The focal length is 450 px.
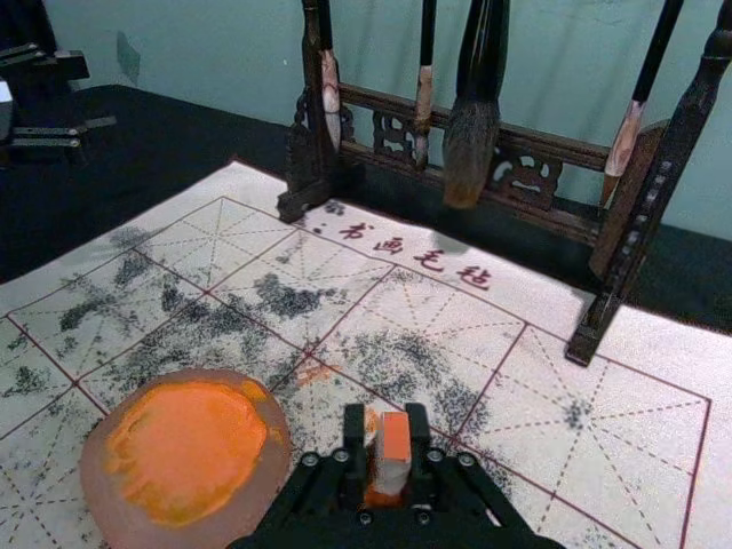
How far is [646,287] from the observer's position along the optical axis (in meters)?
0.305

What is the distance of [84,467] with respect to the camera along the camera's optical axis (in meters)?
0.216

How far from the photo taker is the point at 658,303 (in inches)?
11.54

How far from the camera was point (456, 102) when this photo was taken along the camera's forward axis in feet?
0.829

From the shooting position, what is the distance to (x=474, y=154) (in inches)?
10.24

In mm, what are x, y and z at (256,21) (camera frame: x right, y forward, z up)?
(-118, 497, 282)

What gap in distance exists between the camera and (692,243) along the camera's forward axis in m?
0.339

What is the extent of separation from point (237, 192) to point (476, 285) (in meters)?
0.249

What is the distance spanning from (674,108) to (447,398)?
26.6 cm

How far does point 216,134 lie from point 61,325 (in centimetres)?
31.5

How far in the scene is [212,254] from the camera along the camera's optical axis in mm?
361

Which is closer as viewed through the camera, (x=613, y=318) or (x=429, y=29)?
(x=429, y=29)

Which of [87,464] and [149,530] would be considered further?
[87,464]

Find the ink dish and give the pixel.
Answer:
(188, 456)

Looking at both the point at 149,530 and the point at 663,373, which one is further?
the point at 663,373

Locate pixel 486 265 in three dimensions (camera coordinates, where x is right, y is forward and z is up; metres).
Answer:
(0.090, 0.329, 0.006)

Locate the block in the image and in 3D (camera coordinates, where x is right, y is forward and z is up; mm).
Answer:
(394, 454), at (10, 145, -58)

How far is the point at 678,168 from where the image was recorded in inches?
8.49

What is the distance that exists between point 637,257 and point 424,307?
0.127 m
